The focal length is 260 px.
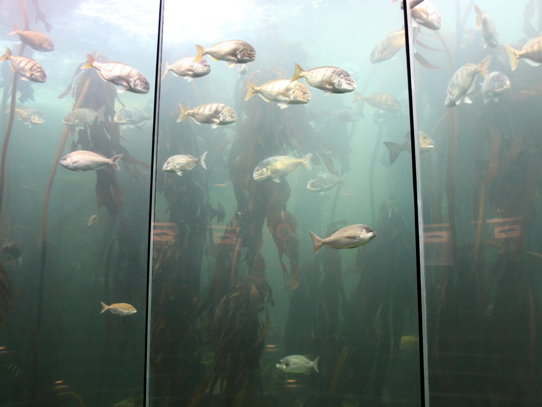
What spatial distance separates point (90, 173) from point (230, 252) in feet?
44.2

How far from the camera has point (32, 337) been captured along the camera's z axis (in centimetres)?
512

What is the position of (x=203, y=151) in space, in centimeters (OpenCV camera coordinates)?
(-192, -148, 728)

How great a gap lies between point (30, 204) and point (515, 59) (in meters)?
24.1

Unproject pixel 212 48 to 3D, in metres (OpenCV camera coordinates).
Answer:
(-0.55, -1.46, 2.42)

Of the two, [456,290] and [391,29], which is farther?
[391,29]

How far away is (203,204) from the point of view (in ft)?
16.4

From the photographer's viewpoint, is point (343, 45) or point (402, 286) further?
point (343, 45)

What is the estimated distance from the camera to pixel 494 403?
3.80m

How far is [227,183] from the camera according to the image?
8.29 m

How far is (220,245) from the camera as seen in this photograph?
478cm

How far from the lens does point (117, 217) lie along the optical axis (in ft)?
17.5

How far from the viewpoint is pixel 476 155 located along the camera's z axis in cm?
456

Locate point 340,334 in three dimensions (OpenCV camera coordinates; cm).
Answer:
(177, 336, 673)

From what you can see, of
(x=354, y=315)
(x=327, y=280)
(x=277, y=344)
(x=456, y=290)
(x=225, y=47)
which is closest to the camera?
(x=225, y=47)

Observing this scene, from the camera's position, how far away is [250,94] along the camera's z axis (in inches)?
106

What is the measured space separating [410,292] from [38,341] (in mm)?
6981

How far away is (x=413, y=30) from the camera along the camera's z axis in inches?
112

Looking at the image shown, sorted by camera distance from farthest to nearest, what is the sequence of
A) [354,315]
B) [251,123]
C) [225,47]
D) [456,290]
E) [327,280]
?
[354,315] > [327,280] > [251,123] > [456,290] > [225,47]

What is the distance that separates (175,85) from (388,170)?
8.68 m

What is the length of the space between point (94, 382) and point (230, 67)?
7146 mm

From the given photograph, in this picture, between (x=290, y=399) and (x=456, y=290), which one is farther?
(x=290, y=399)

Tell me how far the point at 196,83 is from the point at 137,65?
14.0 feet
